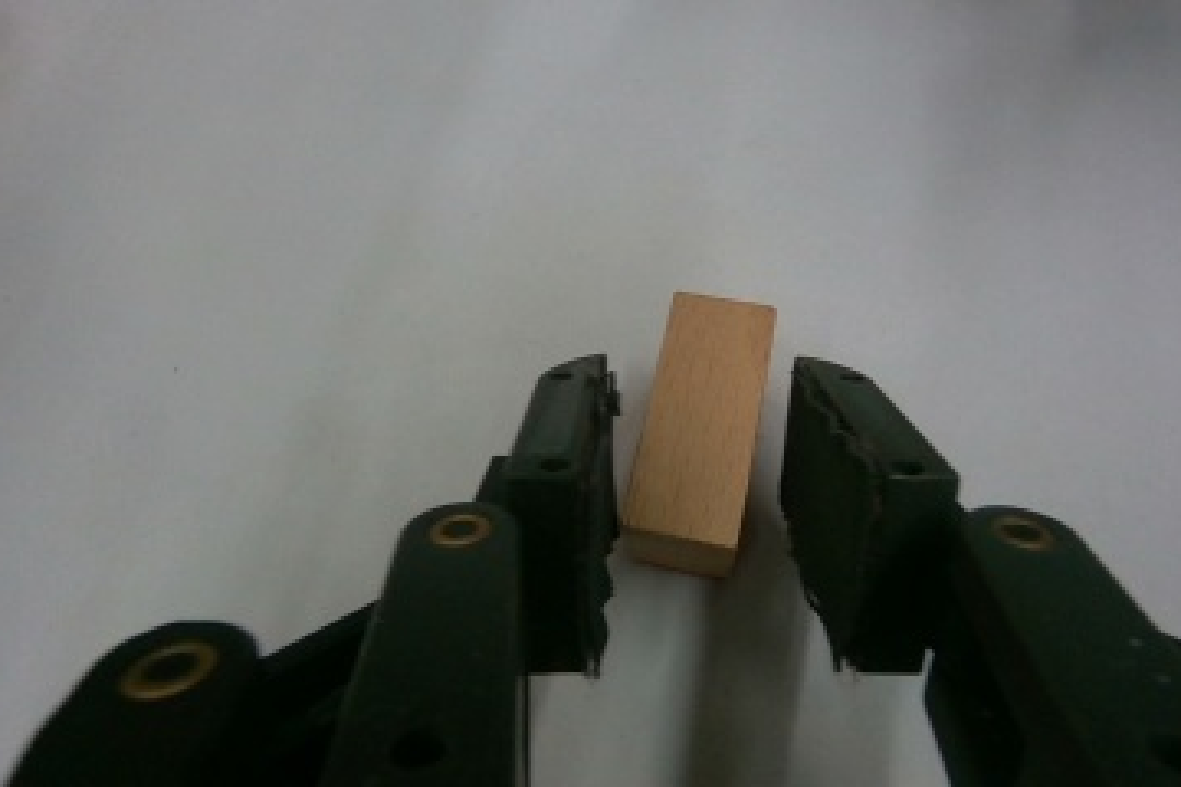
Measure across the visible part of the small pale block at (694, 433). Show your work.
True size ~ 1.5 cm
Opposite edges: (644, 425), (754, 443)
Size in the image = sqrt((754 - 644)**2 + (443 - 425)**2) = 111 px
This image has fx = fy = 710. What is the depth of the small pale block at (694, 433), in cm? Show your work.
Distance = focal length * true size / size in the image = 710 * 1.5 / 111 = 9.6 cm
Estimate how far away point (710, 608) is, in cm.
11.0
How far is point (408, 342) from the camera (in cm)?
13.2
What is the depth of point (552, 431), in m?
0.08
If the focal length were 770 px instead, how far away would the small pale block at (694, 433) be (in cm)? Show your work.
Distance = focal length * true size / size in the image = 770 * 1.5 / 111 = 10.4 cm
